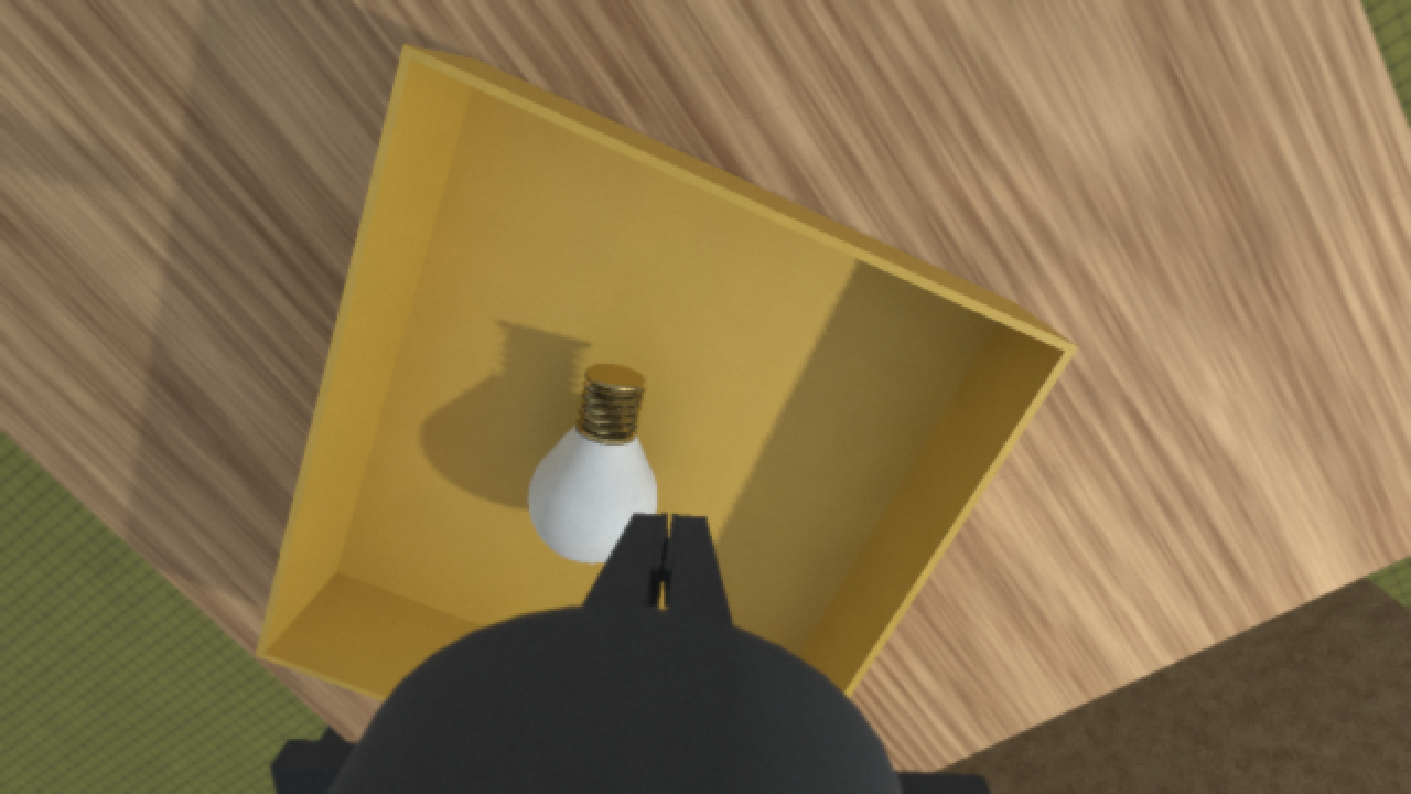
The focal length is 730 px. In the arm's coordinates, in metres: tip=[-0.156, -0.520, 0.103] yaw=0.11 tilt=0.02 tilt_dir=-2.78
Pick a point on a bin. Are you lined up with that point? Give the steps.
Bin: pixel (733, 345)
Where the gripper would land: (703, 348)
Gap right in the image ≈ 0.013 m
Gap up in the image ≈ 0.002 m
Image right, in the arm's axes = (cos(yaw), sin(yaw)) = (cos(0.11), sin(0.11)) = (0.994, 0.110)
Image up, in the arm's axes = (-sin(yaw), cos(yaw)) = (-0.110, 0.994)
Move = gap right × image right + gap up × image up = 0.013 × (0.994, 0.110) + 0.002 × (-0.110, 0.994) = (0.013, 0.003) m
Target = tip + move = (-0.156, -0.520) + (0.013, 0.003) = (-0.143, -0.517) m
Distance to move = √(0.013² + 0.003²) = 0.013 m
Lined up (within 0.02 m)? 0.013 < 0.02, so yes
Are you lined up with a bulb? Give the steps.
Bulb: pixel (596, 470)
Where the gripper would land: (703, 348)
Gap right in the image ≈ -0.040 m
Gap up in the image ≈ -0.040 m
Image right, in the arm's axes = (cos(yaw), sin(yaw)) = (cos(0.11), sin(0.11)) = (0.994, 0.110)
Image up, in the arm's axes = (-sin(yaw), cos(yaw)) = (-0.110, 0.994)
Move = gap right × image right + gap up × image up = -0.040 × (0.994, 0.110) + (-0.040) × (-0.110, 0.994) = (-0.035, -0.044) m
Target = tip + move = (-0.156, -0.520) + (-0.035, -0.044) = (-0.191, -0.564) m
Distance to move = √((-0.035)² + (-0.044)²) = 0.056 m
Lined up (within 0.02 m)? 0.056 ≥ 0.02, so no
